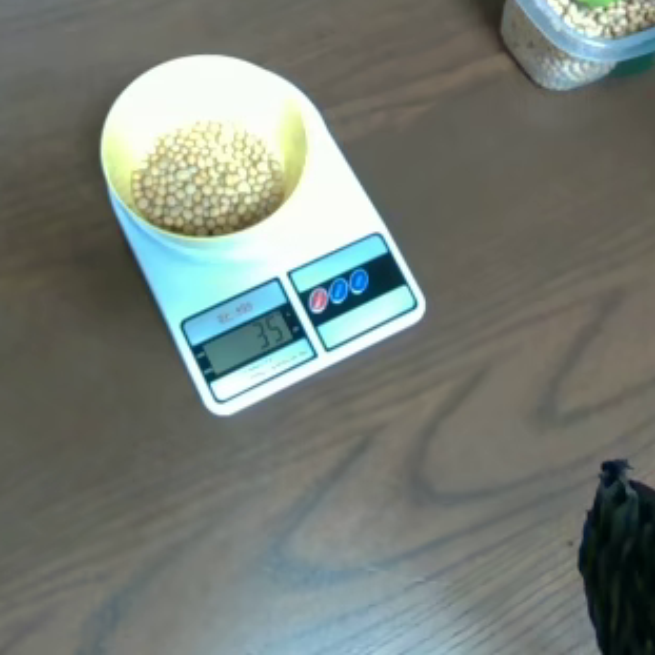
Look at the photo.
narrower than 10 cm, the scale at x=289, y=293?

no

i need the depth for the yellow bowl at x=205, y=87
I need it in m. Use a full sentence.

Relative to the camera, the yellow bowl at x=205, y=87 sits at a depth of 0.416 m.

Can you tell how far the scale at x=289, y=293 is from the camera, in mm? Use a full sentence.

From the viewpoint of this photo, the scale at x=289, y=293 is 424 mm away.

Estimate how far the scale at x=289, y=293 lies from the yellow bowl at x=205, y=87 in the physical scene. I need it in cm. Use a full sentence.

The straight-line distance between the yellow bowl at x=205, y=87 and the scale at x=289, y=293 is 13.6 cm.

